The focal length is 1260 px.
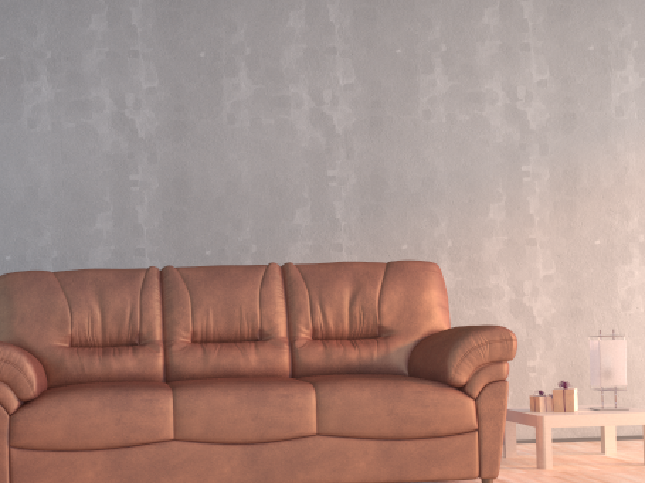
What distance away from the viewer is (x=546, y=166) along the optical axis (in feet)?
22.9

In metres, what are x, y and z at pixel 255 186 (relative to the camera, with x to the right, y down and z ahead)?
(-0.36, -0.29, 6.70)

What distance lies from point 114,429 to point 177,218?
2.04 meters

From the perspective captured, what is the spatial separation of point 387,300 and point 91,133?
1.92 m

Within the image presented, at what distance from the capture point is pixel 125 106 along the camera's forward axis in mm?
6604

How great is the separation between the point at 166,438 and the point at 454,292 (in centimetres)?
246

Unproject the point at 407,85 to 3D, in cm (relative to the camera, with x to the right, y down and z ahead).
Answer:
(45, -83, 687)

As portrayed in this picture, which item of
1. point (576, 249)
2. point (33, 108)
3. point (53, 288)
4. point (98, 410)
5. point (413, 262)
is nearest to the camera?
point (98, 410)

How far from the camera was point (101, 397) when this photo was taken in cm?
478

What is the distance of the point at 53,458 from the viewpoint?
4.73m

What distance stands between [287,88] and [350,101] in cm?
35

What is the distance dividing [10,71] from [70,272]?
145 centimetres

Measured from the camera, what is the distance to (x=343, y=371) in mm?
5540

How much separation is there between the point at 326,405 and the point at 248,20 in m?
2.61

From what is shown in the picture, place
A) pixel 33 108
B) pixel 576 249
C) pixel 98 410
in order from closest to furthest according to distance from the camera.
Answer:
pixel 98 410 < pixel 33 108 < pixel 576 249

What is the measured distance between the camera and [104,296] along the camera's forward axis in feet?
18.1

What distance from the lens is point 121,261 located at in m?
6.55

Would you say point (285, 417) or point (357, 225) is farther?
point (357, 225)

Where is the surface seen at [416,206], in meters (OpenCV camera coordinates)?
(0.49, -0.19, 6.83)

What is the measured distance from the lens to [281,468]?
487 centimetres

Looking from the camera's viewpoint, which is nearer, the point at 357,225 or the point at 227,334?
the point at 227,334

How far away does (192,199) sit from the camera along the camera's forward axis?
261 inches

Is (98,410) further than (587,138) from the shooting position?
No
